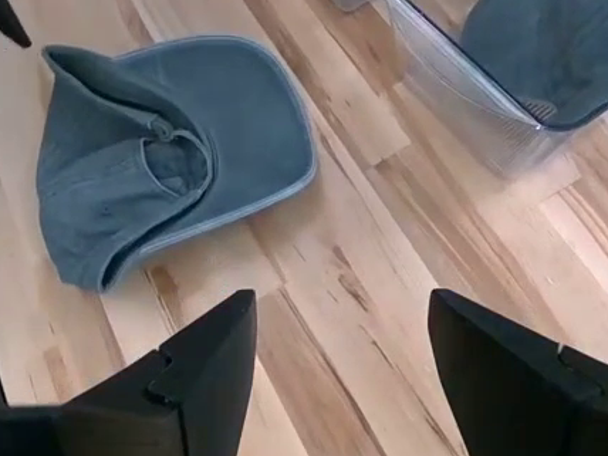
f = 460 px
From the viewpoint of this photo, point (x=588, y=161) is 322 mm away.
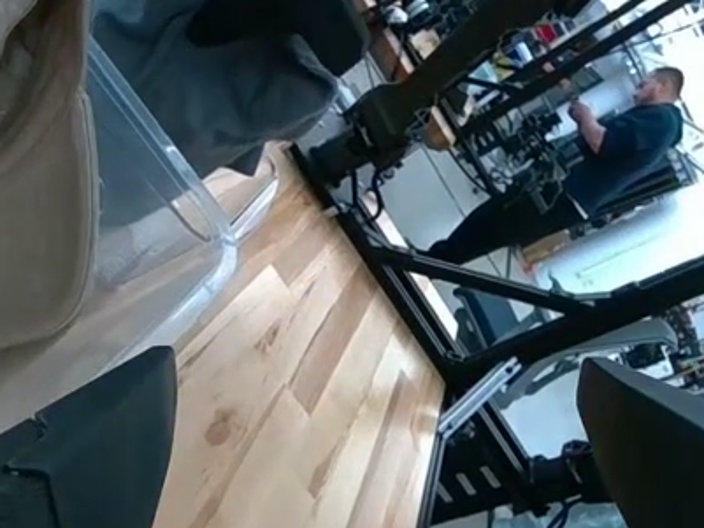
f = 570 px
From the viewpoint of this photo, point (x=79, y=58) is 276 mm away.
